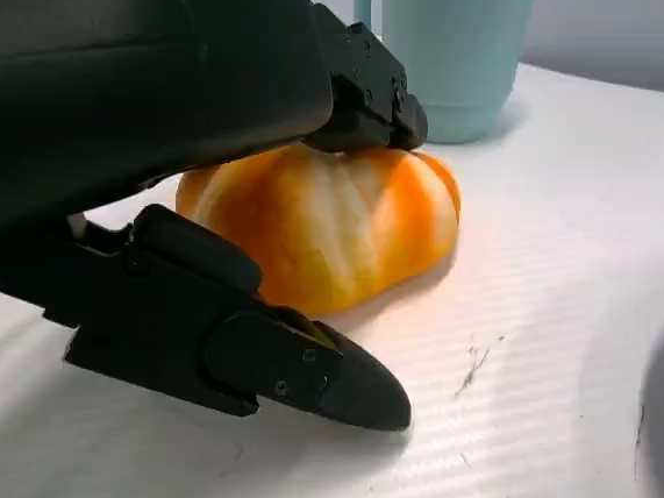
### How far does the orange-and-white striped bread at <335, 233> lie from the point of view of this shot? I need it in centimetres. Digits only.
14.0

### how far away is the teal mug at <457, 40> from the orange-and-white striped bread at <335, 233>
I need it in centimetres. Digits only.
13.8

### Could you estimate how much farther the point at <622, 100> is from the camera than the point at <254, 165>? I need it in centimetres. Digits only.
17.8

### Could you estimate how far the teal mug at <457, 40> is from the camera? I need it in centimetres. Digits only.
21.8

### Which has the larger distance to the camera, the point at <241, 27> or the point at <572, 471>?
point at <572, 471>

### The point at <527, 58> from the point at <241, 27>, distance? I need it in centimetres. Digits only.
38.3

